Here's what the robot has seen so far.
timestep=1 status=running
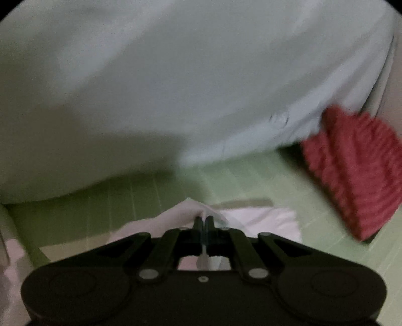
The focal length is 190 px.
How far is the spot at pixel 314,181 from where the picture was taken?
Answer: Around 10.5in
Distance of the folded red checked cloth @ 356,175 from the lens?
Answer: Around 7.8in
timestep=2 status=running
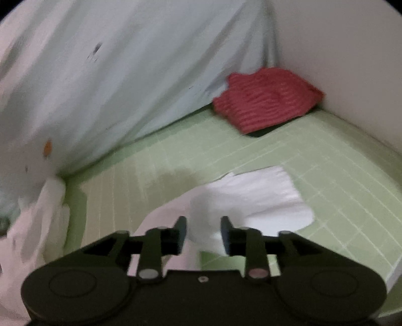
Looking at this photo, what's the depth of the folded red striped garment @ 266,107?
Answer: Around 16.2in
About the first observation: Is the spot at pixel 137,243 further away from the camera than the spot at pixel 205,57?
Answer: Nope
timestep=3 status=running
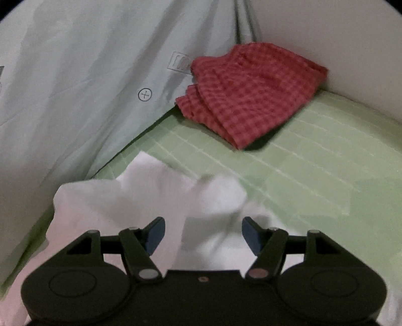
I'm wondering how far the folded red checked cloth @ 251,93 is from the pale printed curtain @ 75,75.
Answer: Around 10.8in
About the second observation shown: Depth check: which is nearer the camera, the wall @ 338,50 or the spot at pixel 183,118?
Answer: The wall @ 338,50
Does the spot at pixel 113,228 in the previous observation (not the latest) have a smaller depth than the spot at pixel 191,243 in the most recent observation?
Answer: Nope
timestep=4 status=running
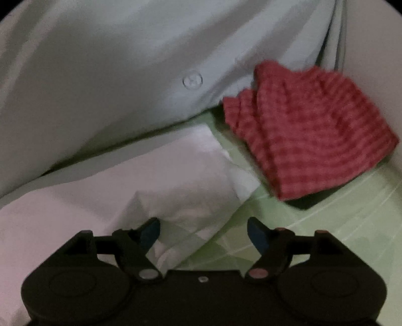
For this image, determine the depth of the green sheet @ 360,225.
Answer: Around 5.8in
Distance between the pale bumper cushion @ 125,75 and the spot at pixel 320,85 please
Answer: Around 11.8in
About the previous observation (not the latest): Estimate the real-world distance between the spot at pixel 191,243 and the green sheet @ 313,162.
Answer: Around 7.2in
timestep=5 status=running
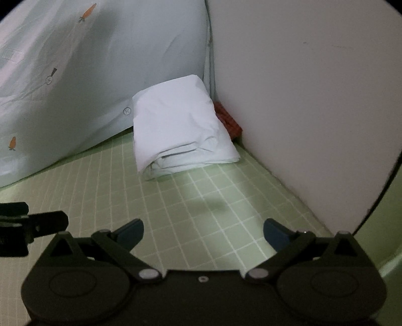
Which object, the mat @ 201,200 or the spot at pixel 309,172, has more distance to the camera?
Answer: The mat @ 201,200
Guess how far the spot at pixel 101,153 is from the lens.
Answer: Around 22.1in
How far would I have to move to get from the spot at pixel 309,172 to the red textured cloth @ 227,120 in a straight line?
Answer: Around 11.1in
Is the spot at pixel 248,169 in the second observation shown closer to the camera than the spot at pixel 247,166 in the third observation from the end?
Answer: Nope
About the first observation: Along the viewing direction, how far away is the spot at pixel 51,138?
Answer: Around 4.7in
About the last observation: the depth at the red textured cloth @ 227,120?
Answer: Around 20.2in
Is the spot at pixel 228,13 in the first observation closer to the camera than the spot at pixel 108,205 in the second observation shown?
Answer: Yep
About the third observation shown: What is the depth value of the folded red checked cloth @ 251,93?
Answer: Around 10.9in
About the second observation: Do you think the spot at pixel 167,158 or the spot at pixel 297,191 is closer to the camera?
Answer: The spot at pixel 297,191
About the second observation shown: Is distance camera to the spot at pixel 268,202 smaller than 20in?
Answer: Yep
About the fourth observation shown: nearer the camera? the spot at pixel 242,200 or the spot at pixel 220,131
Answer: The spot at pixel 242,200
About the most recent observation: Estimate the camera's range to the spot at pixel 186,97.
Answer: Around 18.8in
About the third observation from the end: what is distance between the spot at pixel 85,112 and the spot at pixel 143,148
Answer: Around 5.7in
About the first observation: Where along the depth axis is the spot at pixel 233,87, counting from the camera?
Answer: Around 6.7in
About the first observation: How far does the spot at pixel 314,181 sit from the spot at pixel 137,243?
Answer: Around 11.1in
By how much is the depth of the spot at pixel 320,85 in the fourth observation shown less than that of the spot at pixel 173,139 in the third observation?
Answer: 4.1in
